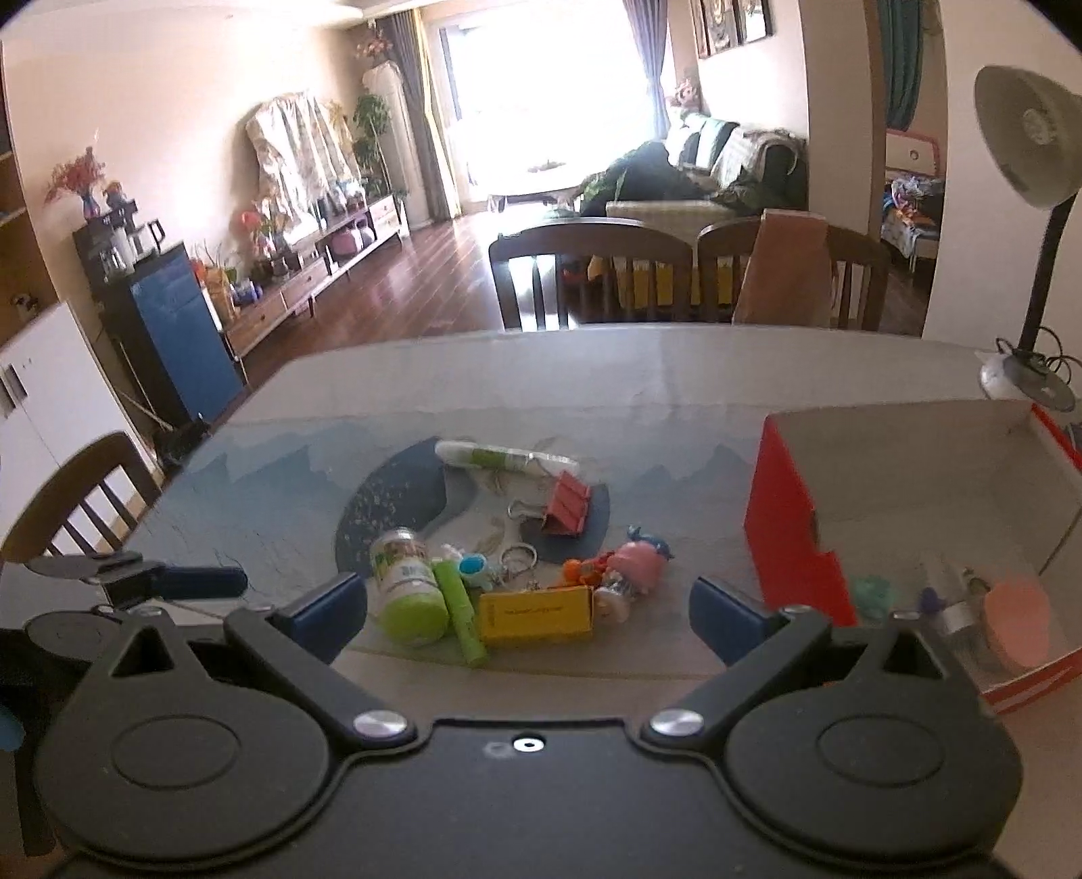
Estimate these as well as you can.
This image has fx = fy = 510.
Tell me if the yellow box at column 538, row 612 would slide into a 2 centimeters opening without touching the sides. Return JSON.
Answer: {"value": false}
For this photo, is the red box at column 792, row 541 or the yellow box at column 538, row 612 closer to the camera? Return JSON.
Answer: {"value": "red box"}
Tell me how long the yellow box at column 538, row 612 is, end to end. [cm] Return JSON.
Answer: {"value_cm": 7.0}
